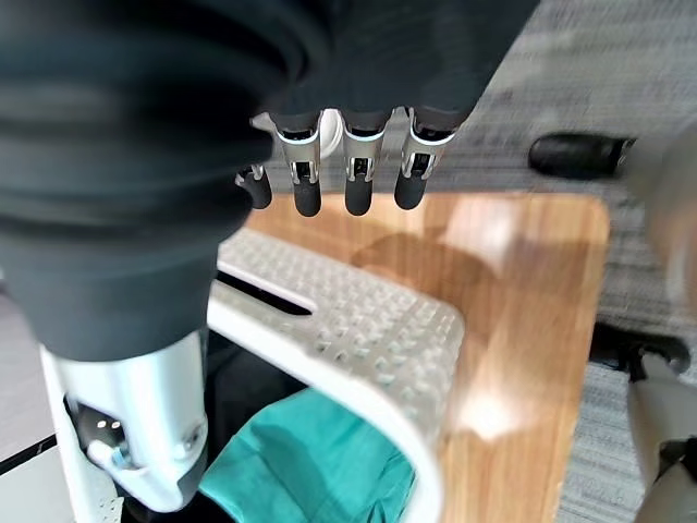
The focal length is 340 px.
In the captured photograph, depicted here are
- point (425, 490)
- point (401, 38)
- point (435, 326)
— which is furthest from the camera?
point (435, 326)

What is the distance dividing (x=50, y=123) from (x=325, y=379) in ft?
0.385

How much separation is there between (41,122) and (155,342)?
0.124ft

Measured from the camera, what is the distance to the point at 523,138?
1.870 feet

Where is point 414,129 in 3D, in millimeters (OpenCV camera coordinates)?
(32, -58, 134)

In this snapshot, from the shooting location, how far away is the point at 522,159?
577 millimetres

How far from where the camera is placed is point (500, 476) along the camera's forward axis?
239 mm

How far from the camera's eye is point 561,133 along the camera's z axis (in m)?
0.546

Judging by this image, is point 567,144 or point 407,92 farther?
point 567,144

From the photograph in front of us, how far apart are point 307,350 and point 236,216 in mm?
91

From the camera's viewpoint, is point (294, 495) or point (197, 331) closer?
point (197, 331)

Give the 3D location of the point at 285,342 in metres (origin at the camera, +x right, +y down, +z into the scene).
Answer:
(-0.019, 0.028, 0.147)

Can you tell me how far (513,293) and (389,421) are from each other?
130 mm

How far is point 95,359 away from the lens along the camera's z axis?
6.0 cm

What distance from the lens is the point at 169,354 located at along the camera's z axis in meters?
0.067

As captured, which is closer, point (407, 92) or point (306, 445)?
point (407, 92)

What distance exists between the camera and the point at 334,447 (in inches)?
8.60

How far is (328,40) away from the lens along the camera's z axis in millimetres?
66

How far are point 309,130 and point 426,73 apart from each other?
6.0cm

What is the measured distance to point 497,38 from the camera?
7.1 centimetres

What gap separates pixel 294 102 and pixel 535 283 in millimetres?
182

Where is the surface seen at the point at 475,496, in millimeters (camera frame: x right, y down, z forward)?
(105, 160, 252)

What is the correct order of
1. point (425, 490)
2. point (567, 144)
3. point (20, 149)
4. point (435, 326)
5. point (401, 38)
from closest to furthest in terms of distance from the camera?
point (20, 149)
point (401, 38)
point (425, 490)
point (435, 326)
point (567, 144)
